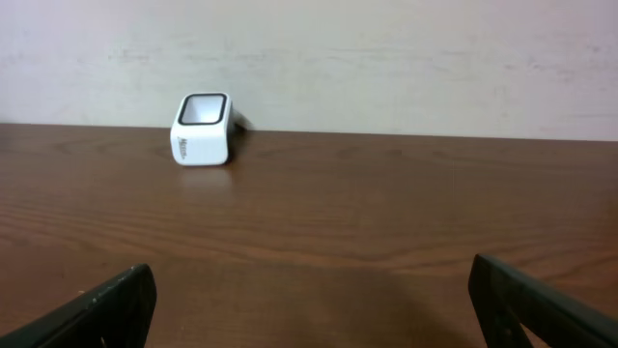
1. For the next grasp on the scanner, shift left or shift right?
left
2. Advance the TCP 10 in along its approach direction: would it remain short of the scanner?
yep
